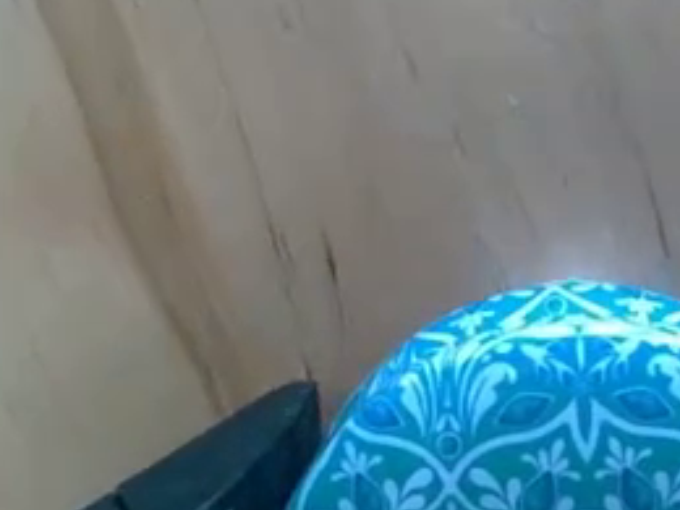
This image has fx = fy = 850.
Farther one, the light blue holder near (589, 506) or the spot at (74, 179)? The spot at (74, 179).
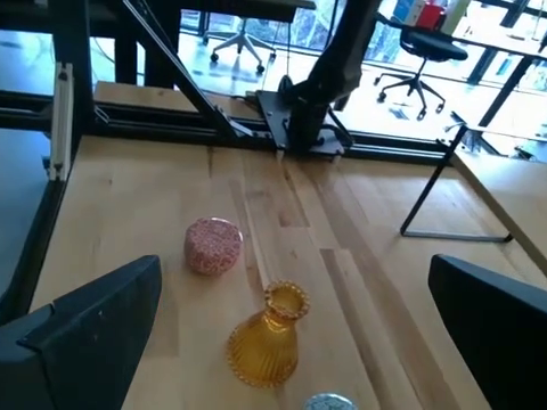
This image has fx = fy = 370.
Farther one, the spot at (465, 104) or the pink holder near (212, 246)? The spot at (465, 104).
